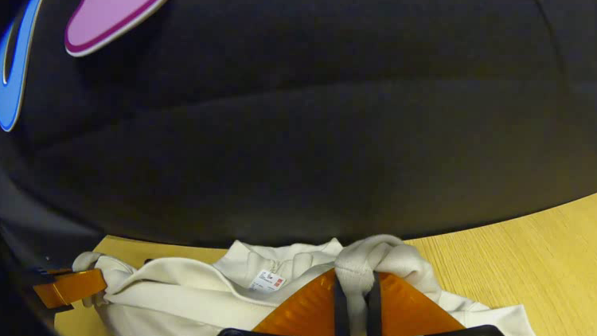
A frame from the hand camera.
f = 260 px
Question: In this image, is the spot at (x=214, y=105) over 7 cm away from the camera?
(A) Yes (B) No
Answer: (A)

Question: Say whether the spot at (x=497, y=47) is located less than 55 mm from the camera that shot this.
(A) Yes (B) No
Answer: (B)

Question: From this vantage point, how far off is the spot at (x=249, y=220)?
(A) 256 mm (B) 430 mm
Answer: (A)

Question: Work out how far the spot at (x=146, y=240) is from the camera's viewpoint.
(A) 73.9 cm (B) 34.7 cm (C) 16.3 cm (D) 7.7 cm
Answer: (B)

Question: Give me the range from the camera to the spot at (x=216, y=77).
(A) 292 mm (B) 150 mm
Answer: (B)

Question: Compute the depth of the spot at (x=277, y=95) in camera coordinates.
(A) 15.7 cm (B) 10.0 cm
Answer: (A)

